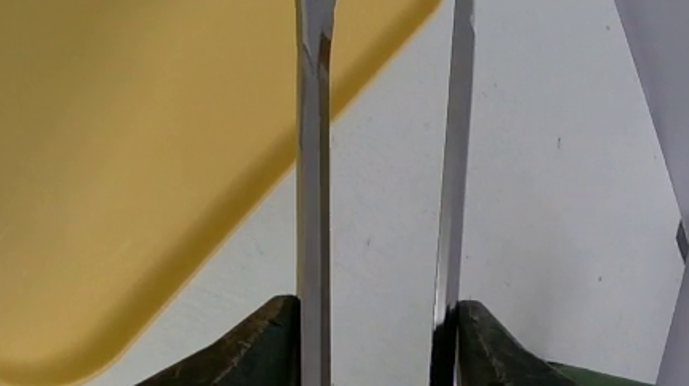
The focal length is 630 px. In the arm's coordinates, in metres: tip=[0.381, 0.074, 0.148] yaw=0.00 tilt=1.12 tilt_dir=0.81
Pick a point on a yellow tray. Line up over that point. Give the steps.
Yellow tray: pixel (101, 69)
Going straight down, the gripper lands at: (85, 251)
Gap right in the image ≈ 0.010 m
Gap up in the image ≈ 0.065 m
Image right, in the arm's axes = (cos(yaw), sin(yaw)) = (cos(0.00), sin(0.00)) = (1.000, 0.000)
Image up, in the arm's axes = (-sin(yaw), cos(yaw)) = (0.000, 1.000)
Move = gap right · image right + gap up · image up = 0.010 · (1.000, 0.000) + 0.065 · (0.000, 1.000) = (0.010, 0.065) m
Target = tip + move = (0.381, 0.074) + (0.010, 0.065) = (0.391, 0.139) m
Distance to move = √(0.010² + 0.065²) = 0.066 m
Lined up to begin with (within 0.02 m)? 0.066 ≥ 0.02, so no
